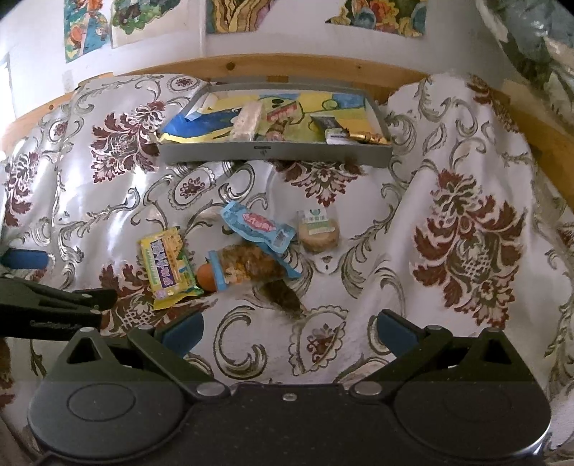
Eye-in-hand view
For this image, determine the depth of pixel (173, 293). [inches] 10.3
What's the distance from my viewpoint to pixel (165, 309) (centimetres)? 25.2
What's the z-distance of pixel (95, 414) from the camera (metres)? 0.037
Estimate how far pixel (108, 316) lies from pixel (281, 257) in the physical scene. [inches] 8.1
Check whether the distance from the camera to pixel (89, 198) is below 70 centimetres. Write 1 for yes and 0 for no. 1
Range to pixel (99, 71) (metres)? 0.536
